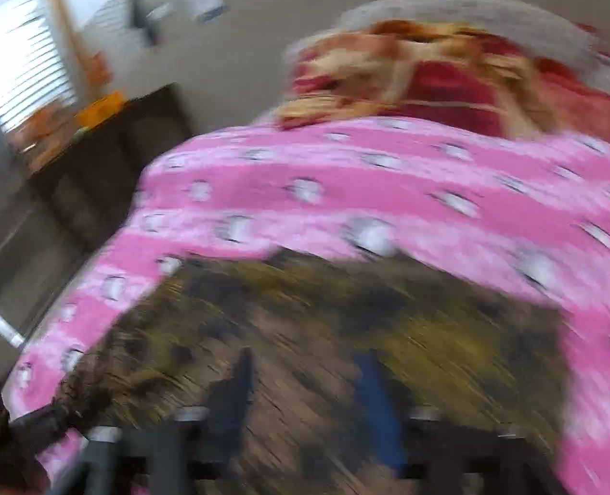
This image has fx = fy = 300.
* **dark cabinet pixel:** [122, 143]
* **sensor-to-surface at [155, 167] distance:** 52.6cm.
